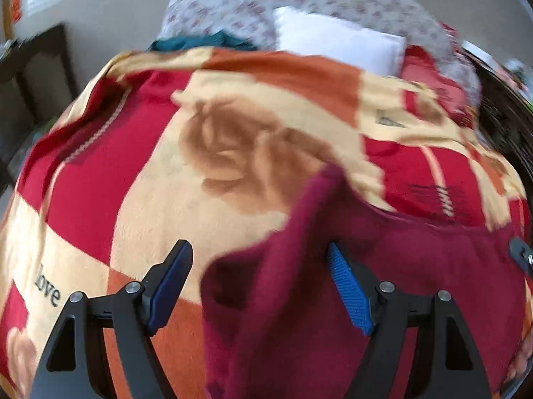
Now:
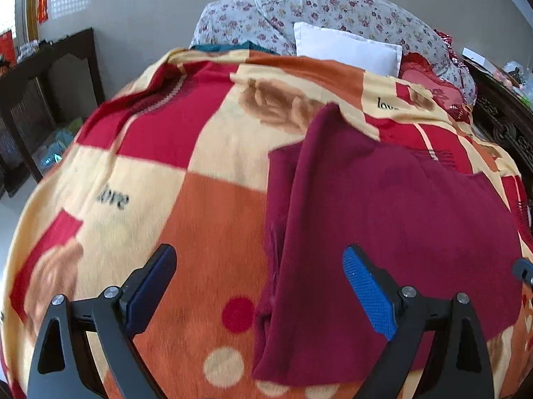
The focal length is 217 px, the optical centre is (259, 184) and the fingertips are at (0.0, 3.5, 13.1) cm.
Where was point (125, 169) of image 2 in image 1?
[53, 249]
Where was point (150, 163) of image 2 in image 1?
[72, 246]
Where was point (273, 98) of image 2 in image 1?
[231, 130]
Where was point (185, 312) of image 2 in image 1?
out of view
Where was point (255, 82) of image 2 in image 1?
[205, 106]
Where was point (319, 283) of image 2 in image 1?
out of view
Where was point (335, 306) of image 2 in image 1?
out of view
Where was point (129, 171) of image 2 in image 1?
[57, 253]
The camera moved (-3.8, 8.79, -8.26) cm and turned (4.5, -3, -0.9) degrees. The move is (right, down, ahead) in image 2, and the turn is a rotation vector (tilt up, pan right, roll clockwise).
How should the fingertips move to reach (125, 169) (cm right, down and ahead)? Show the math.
Same point in image 1: (53, 249)
Lens distortion: too large to triangulate
Estimated depth ≈ 22.0 cm
Right of the camera ≈ -15.9 cm
Down from the camera ≈ -1.7 cm
From the fingertips = (right, down, depth) - fingertips = (-15.9, -1.7, 22.0) - (0.0, 3.5, 13.1) = (-15.9, -5.2, 8.9) cm
Between the fingers? no
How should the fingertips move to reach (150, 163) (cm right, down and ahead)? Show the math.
Same point in image 1: (72, 246)
Lens distortion: too large to triangulate
Estimated depth ≈ 22.3 cm
Right of the camera ≈ -12.4 cm
Down from the camera ≈ -2.4 cm
From the fingertips = (right, down, depth) - fingertips = (-12.4, -2.4, 22.3) - (0.0, 3.5, 13.1) = (-12.4, -5.9, 9.2) cm
Between the fingers? no
